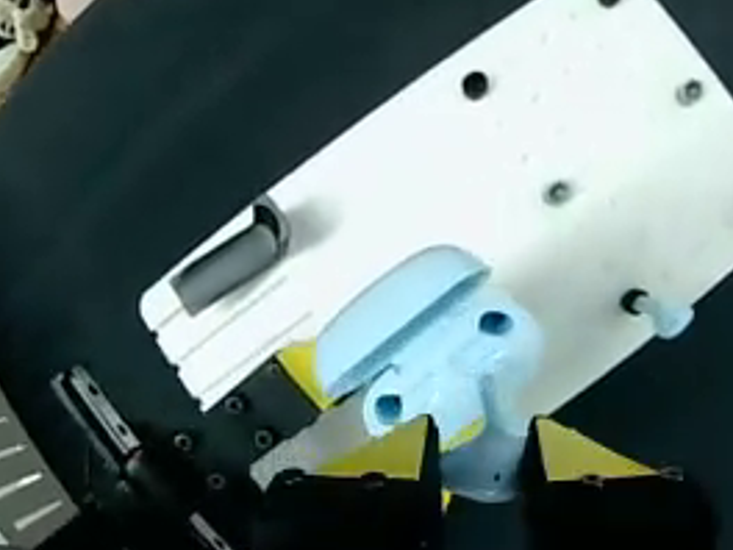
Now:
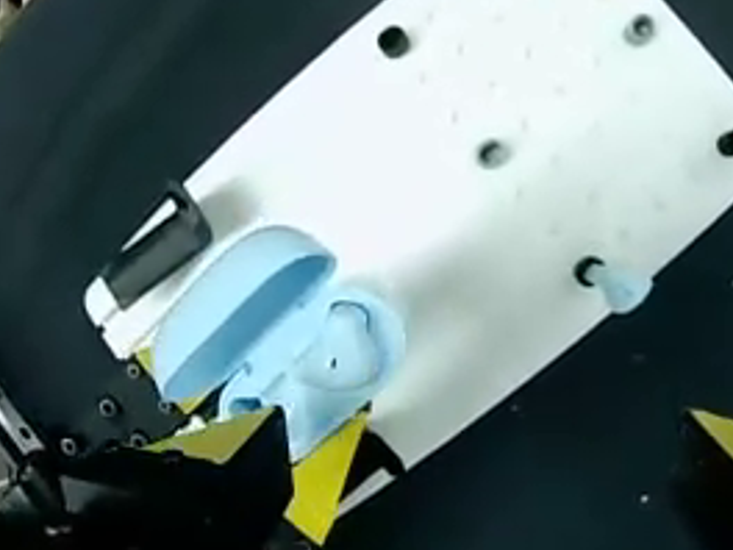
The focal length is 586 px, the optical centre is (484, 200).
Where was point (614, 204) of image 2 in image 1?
[659, 244]
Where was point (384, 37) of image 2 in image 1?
[467, 80]
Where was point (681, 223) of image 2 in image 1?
[715, 263]
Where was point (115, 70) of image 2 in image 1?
[188, 83]
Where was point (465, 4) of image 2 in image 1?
[539, 56]
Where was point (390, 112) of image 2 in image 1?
[467, 148]
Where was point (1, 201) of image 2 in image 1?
[52, 199]
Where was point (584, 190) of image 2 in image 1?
[635, 230]
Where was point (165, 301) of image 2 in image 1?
[230, 310]
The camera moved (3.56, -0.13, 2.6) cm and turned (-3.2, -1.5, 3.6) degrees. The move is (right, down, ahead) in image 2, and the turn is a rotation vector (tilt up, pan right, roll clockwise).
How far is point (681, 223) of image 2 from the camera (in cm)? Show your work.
In image 1: (715, 263)
Lens distortion: too large to triangulate
Depth ≈ 23.0 cm
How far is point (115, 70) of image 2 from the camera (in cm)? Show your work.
In image 1: (188, 83)
Lens distortion: too large to triangulate
Depth ≈ 25.0 cm
